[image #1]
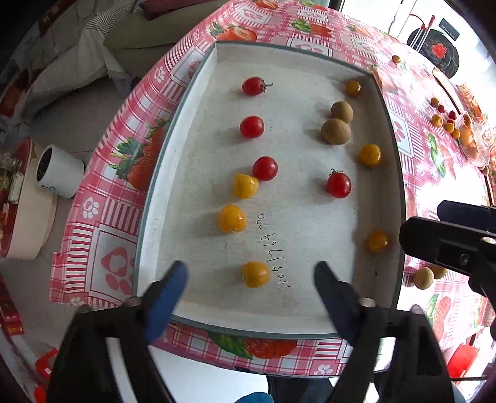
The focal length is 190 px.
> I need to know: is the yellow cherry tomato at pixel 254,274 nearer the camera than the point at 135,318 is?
no
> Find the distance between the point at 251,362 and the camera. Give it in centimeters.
12.7cm
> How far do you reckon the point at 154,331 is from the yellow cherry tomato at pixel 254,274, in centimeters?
8.0cm
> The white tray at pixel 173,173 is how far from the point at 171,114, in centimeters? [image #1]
7.1cm
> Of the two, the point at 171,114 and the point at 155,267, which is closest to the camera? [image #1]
the point at 155,267
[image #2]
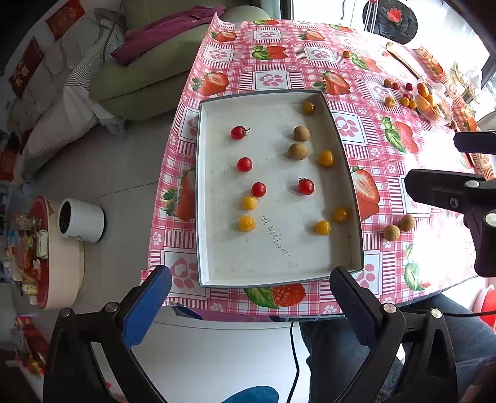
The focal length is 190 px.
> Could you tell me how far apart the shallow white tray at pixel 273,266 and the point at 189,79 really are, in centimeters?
35.2cm
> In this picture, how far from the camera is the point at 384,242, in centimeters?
23.3cm
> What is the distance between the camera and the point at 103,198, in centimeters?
97.6cm
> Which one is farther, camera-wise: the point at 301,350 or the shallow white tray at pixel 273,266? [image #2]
the point at 301,350
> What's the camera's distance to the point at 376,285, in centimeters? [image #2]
22.1cm
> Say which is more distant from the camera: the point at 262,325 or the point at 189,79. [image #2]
the point at 262,325
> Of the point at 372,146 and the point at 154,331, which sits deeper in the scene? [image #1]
the point at 372,146
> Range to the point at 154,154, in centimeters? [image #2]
97.6cm
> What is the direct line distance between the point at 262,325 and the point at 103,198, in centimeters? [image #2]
119.8cm
